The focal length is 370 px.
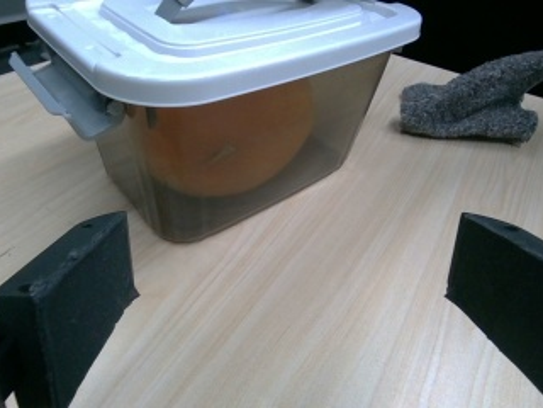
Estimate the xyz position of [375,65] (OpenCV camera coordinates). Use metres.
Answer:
(0.075, -0.100, 0.270)

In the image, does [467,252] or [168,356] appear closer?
[467,252]

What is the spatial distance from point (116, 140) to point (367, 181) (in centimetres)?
21.5

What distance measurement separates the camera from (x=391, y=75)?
1.708 ft

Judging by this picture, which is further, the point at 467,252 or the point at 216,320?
the point at 216,320

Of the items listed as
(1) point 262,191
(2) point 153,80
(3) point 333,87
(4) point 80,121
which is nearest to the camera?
(2) point 153,80

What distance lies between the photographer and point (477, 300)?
0.08m

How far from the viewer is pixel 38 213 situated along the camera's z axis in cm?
26.8

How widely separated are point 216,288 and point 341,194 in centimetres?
14.1

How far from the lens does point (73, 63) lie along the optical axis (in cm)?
17.8

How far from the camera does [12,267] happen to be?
231 mm

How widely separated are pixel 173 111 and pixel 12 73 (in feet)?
1.22

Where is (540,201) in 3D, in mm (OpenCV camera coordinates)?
(243, -2, 340)

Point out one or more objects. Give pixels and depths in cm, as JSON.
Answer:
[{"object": "grey latch", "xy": [63, 90], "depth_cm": 19.5}]

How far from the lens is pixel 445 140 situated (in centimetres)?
40.2

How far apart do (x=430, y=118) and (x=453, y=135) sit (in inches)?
1.36

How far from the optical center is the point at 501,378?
21.4 cm

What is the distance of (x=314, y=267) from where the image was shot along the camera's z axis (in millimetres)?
259
